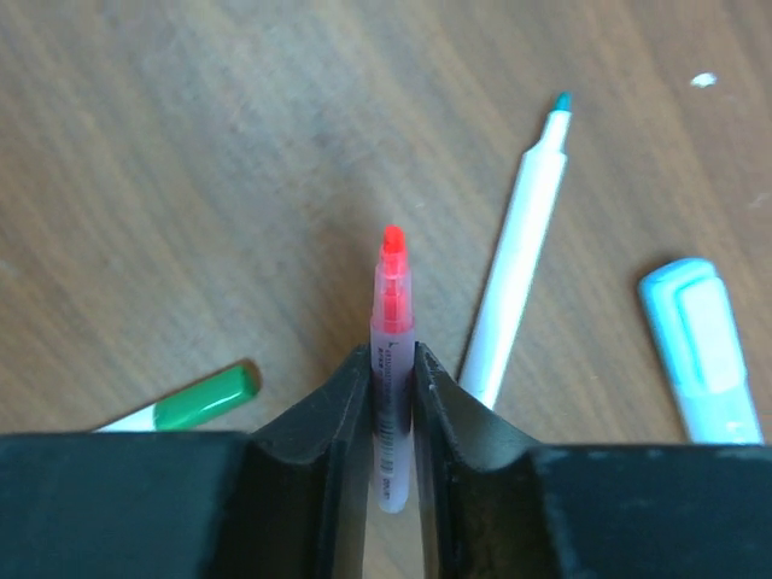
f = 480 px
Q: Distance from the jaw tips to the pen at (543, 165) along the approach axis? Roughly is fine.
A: 2 inches
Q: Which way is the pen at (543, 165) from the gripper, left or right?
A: Right
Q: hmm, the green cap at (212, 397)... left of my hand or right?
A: Left
